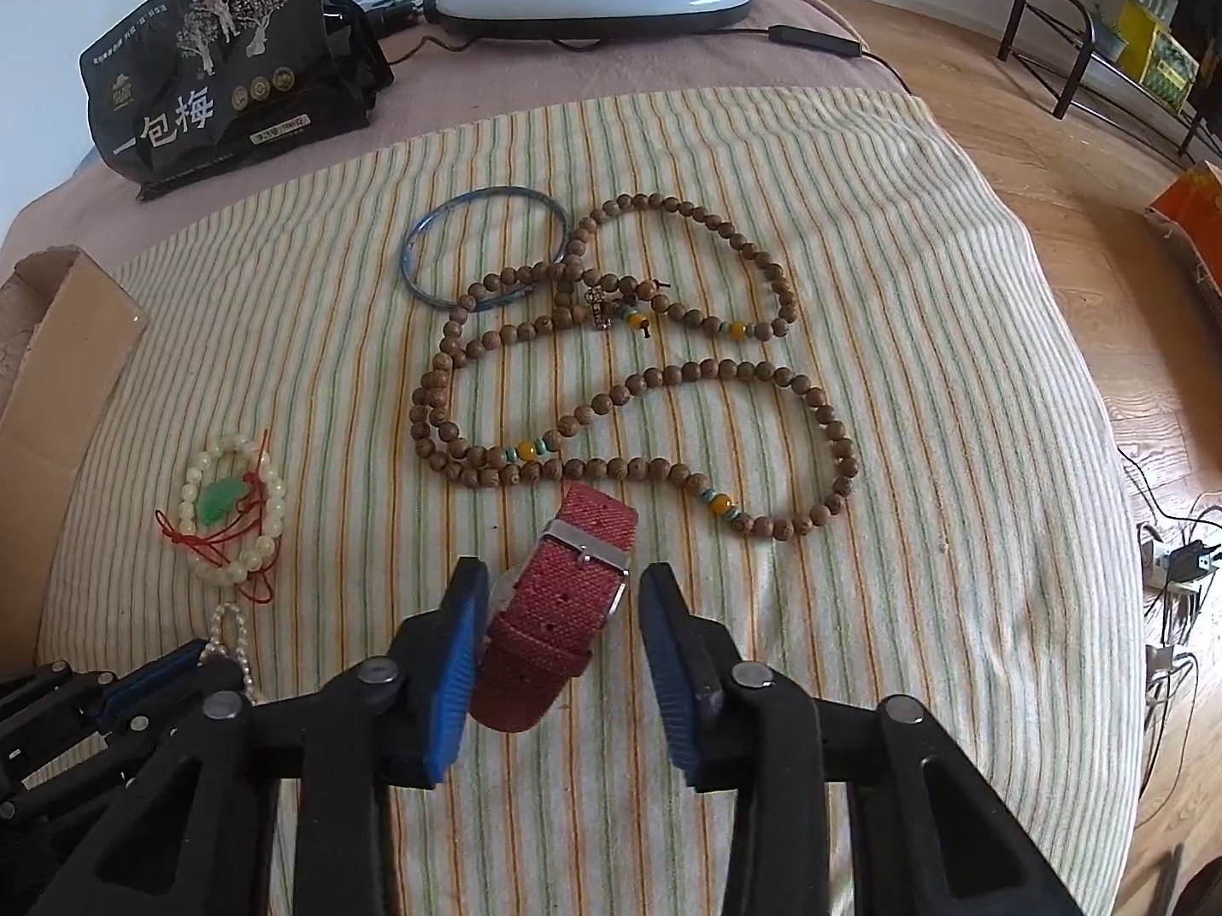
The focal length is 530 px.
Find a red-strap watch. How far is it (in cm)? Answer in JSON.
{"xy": [560, 611], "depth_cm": 9.7}
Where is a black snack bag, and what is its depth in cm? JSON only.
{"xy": [221, 72], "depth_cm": 22.5}
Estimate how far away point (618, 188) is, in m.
0.208
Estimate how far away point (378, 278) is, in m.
0.206
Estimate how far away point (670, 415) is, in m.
0.165
